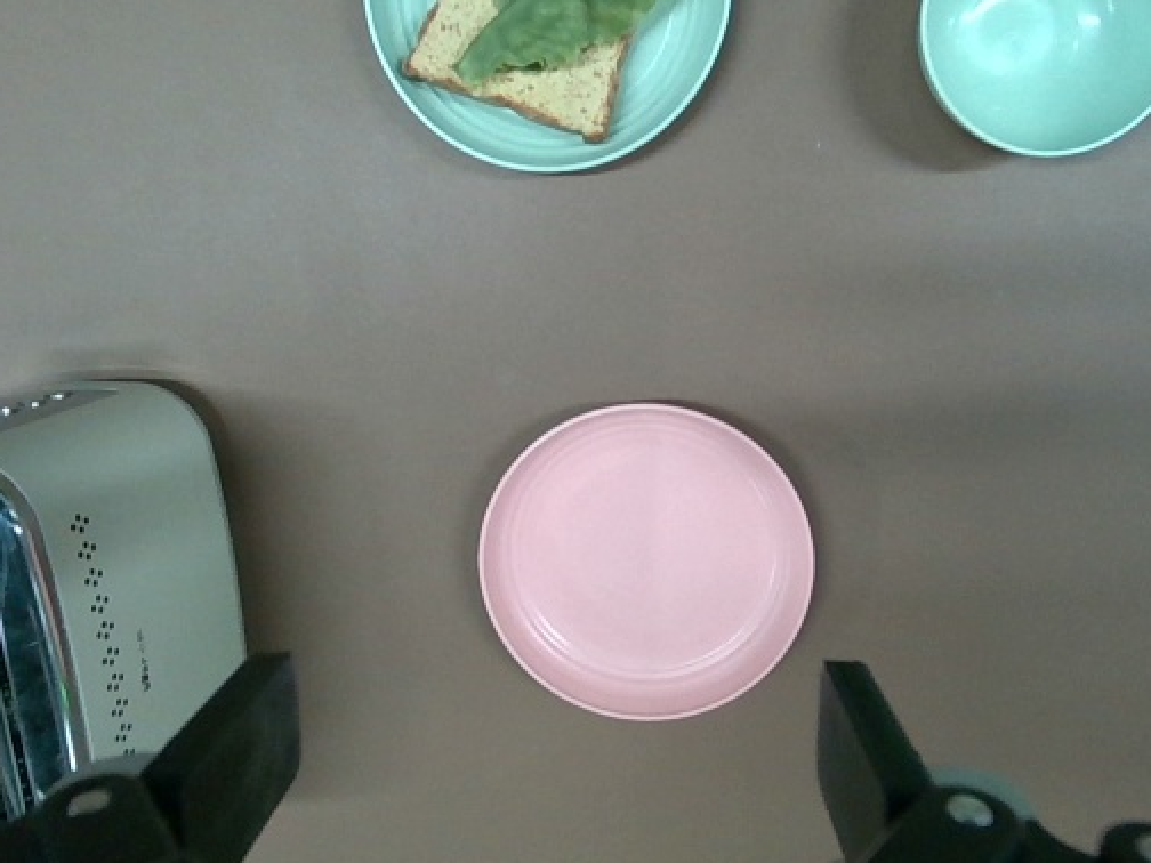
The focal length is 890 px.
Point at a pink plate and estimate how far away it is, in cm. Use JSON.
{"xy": [647, 539], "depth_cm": 54.3}
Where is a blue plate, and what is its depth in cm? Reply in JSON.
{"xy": [679, 42], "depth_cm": 48.8}
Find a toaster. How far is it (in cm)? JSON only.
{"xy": [58, 590], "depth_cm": 38.7}
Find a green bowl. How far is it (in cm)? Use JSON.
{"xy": [1058, 10], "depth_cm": 47.5}
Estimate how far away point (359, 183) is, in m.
0.518
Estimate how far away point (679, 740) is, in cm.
56.9
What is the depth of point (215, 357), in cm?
53.9
